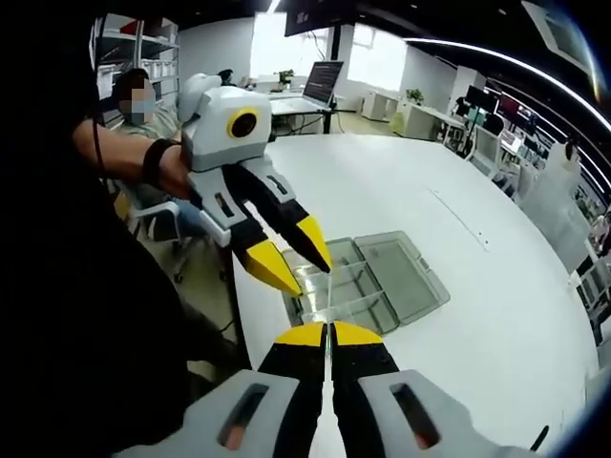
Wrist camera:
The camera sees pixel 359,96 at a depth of 4.232 m.
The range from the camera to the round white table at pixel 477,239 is 0.430 m.
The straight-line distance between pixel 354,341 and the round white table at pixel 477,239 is 0.541 m.
